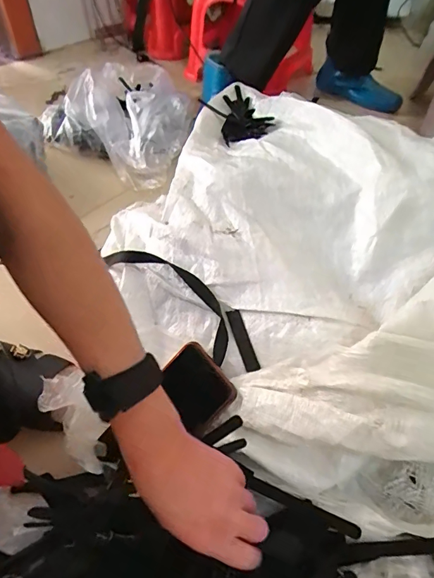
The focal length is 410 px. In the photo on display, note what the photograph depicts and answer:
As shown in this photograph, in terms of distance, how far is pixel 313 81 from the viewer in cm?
124.3

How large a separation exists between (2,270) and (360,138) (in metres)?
0.469

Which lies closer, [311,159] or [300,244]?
[300,244]

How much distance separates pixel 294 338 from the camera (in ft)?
1.315

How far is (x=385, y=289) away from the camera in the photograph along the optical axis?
1.498ft

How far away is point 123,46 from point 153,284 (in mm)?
1157

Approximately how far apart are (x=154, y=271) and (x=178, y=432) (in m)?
0.203

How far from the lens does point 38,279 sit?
10.49 inches

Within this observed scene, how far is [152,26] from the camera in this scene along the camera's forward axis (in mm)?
1224

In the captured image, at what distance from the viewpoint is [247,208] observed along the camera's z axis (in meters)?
0.505

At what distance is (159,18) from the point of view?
3.954 ft

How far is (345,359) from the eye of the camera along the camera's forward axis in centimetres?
33.0

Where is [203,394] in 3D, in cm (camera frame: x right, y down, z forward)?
(-1.3, 9.9, 38.7)

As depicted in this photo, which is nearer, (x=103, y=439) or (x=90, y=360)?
(x=90, y=360)

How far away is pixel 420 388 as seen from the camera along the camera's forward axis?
0.974 ft

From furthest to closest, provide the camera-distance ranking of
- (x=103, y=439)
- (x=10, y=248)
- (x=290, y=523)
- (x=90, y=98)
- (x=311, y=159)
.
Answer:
(x=90, y=98)
(x=311, y=159)
(x=103, y=439)
(x=290, y=523)
(x=10, y=248)

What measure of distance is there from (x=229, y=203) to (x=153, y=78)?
2.281 feet

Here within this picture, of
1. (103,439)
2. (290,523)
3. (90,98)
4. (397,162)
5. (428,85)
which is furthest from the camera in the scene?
(428,85)

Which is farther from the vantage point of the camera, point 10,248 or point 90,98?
point 90,98

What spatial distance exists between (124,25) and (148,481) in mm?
1434

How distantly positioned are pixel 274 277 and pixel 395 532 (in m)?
0.249

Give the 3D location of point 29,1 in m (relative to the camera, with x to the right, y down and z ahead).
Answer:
(-0.546, -0.837, 1.200)

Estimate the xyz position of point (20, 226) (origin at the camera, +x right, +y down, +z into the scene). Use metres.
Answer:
(-0.118, -0.038, 0.248)
